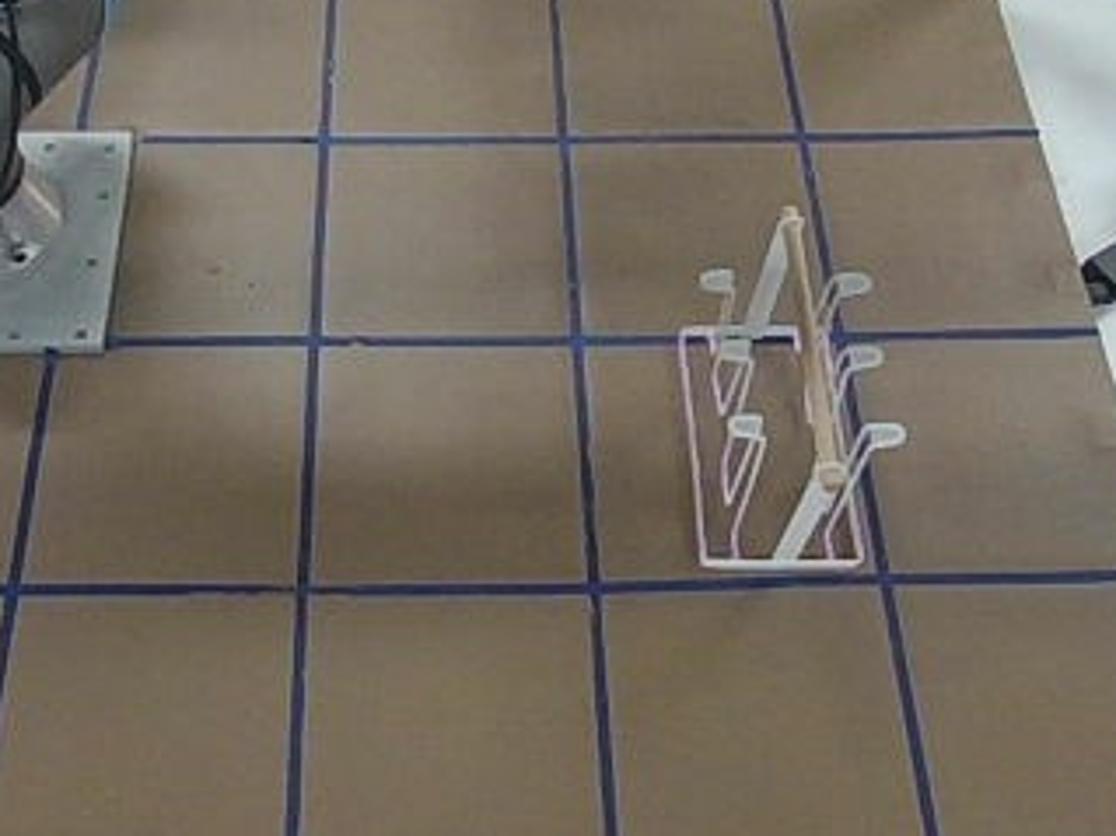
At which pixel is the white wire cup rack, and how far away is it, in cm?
(774, 459), 111.6 cm
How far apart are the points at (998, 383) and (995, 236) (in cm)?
16.6
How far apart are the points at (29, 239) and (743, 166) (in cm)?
68.7
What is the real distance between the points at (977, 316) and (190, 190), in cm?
75.6
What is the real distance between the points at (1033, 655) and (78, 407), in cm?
82.8
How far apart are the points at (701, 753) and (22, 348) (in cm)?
69.0
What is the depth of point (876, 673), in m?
1.023
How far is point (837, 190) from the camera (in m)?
1.263
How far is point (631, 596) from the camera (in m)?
1.057
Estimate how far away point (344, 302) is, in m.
1.201
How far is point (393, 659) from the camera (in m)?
1.034
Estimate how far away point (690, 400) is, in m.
1.144
